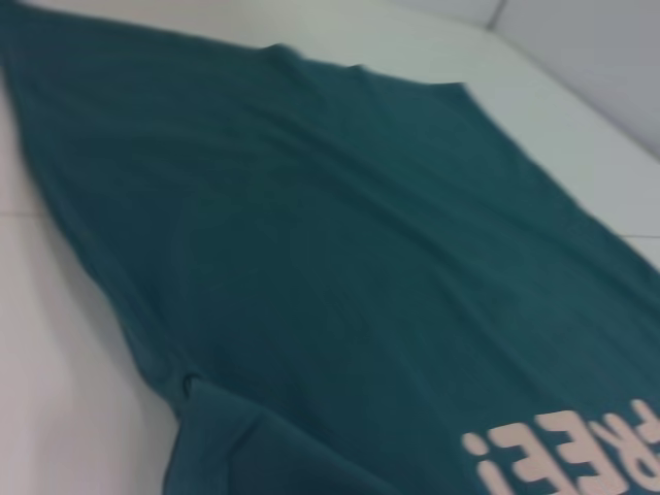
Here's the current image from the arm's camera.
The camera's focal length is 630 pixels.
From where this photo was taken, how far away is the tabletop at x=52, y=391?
Maybe 0.264 metres.
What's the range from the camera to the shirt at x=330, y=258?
Around 0.409 metres.
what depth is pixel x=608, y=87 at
0.981 metres from the camera.
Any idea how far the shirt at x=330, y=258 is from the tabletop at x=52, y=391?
Best guess: 0.195 metres.
